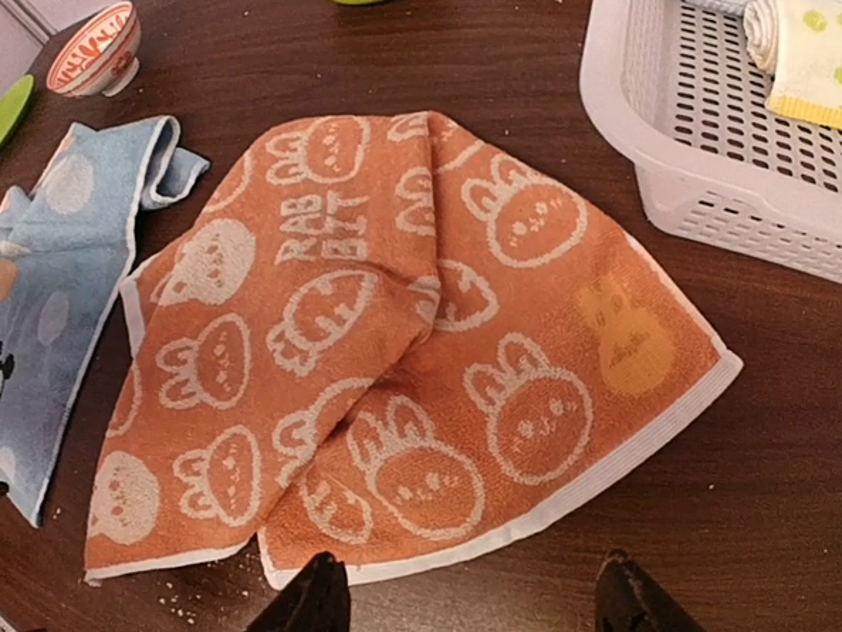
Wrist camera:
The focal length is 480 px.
What is the full left/right, up/down, forward/back move of the jaws toward the white basket at (800, 195)? Round it.
Answer:
It needs 10 cm to the right, 7 cm up and 6 cm forward.
I need the distance between the fingertips and the blue towel at (67, 240). Round it.
Answer:
About 35 cm.
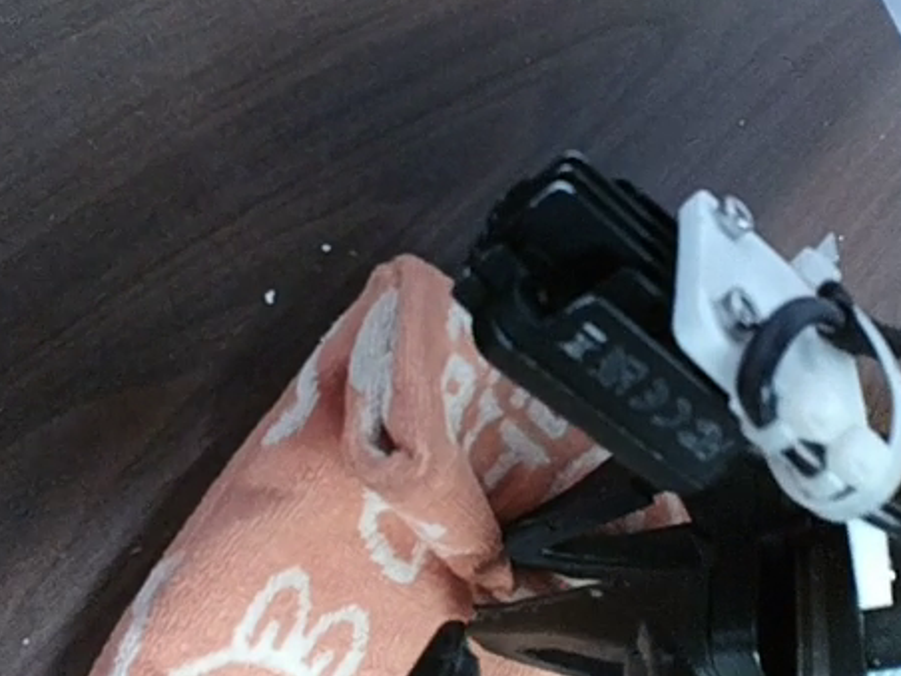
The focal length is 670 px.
I need the distance between the fingertips and the orange towel at (343, 535). Round it.
Answer:
About 8 cm.
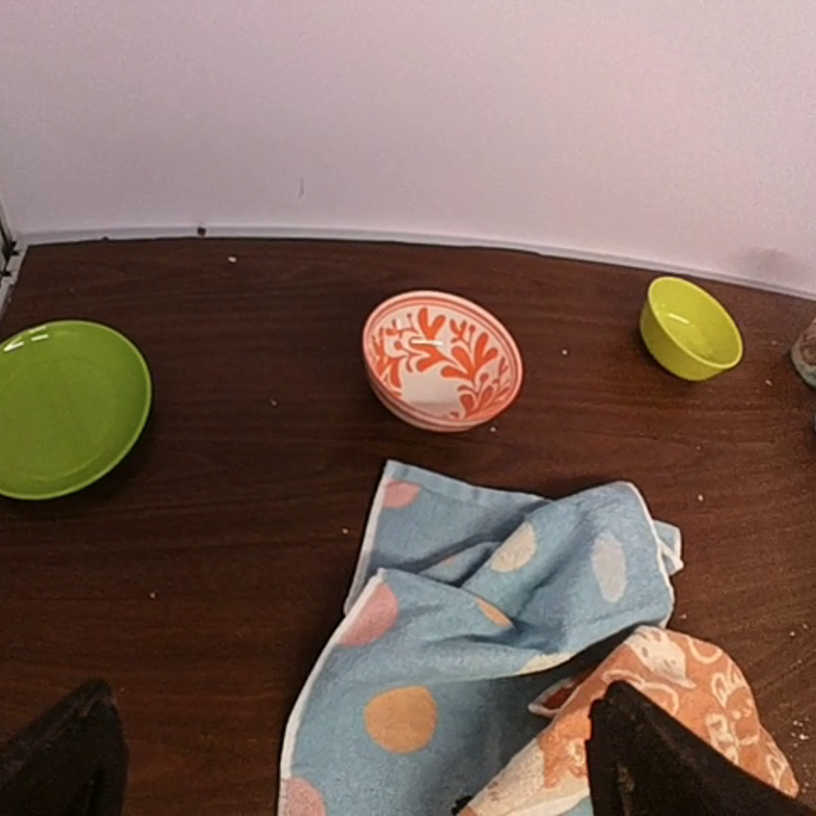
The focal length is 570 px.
I need the distance between the fingertips and the light blue dotted towel at (485, 590). Round it.
Answer:
About 26 cm.
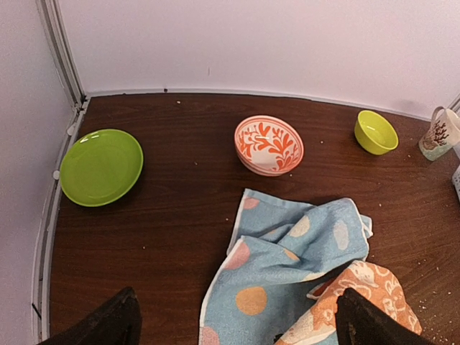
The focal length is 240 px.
I need the distance between the fingertips and the light blue dotted towel at (288, 247). Round it.
Answer:
About 25 cm.
